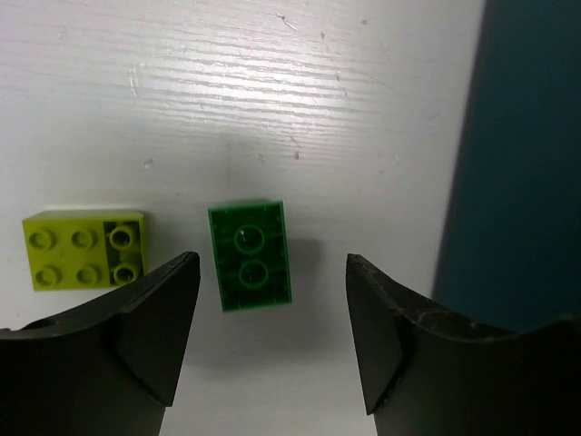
- How far do you reckon the yellow-green lego located at (79, 249) is from the small dark green lego located at (249, 235) in cm?
= 7.0
- Can I get the width of the small dark green lego located at (249, 235) in cm?
= 3.1
- Along the viewing direction, how far away is the small dark green lego located at (249, 235) in cm?
= 15.4
- What's the depth of the yellow-green lego located at (79, 249) in this frame in cm?
= 14.5
